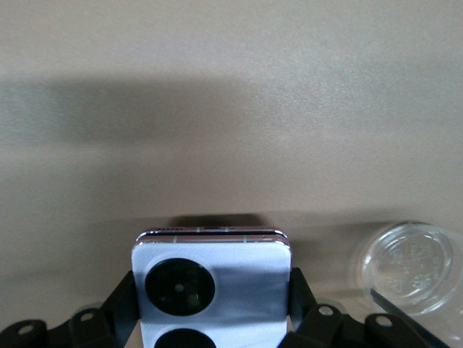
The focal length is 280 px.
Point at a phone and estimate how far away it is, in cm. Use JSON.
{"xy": [213, 284], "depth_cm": 12.5}
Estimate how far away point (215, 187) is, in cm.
14.7
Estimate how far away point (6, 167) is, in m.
0.137
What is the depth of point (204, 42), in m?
0.130
